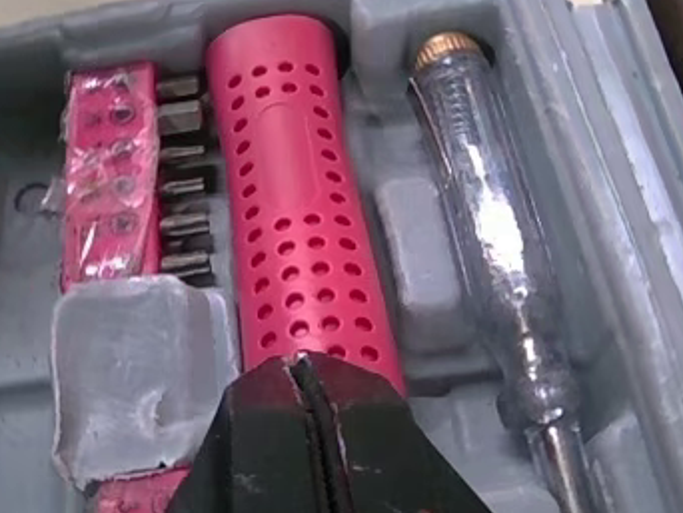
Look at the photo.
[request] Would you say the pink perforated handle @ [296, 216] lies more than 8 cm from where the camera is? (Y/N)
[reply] Y
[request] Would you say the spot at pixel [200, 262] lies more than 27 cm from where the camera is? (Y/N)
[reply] N
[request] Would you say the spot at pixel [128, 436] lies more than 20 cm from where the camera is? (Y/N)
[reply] N
